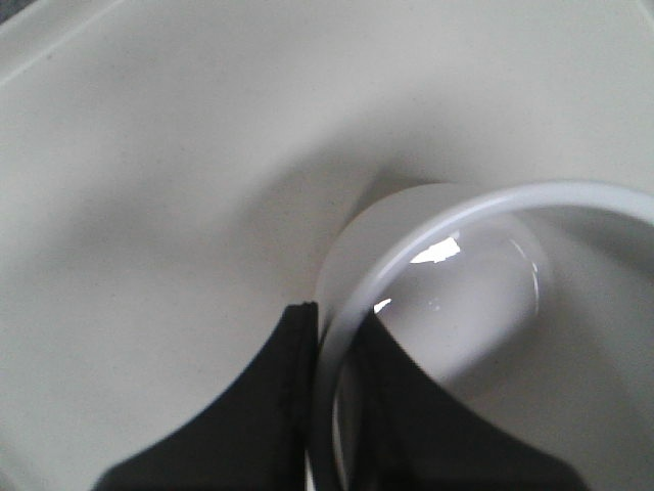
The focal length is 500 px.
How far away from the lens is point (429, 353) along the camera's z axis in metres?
0.188

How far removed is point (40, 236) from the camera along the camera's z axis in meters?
0.170

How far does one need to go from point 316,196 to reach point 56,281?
0.093 metres

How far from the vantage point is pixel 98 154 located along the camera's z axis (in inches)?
6.78

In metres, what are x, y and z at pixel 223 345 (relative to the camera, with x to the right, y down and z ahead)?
(-0.037, 0.043, 0.178)

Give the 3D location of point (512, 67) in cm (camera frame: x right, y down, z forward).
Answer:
(7.1, -5.9, 19.3)

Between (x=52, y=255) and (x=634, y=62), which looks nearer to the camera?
(x=52, y=255)

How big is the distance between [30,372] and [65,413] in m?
0.018

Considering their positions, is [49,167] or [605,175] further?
[605,175]

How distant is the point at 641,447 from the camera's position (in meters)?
0.140

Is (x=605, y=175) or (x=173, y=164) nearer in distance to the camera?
(x=173, y=164)

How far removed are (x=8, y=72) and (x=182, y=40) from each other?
0.189 ft

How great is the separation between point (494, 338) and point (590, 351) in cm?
3.3

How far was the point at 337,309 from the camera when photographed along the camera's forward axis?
10.2 cm

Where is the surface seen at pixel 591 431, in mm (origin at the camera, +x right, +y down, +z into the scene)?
(79, 63, 152)

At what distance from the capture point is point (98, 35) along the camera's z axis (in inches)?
6.79

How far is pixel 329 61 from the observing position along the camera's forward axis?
18.3 cm

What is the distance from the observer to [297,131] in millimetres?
182

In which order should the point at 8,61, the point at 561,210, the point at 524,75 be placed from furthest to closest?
1. the point at 524,75
2. the point at 8,61
3. the point at 561,210

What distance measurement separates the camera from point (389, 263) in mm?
97

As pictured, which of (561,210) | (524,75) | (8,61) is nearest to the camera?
(561,210)

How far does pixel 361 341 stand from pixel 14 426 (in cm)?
13.9

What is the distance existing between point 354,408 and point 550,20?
0.565ft
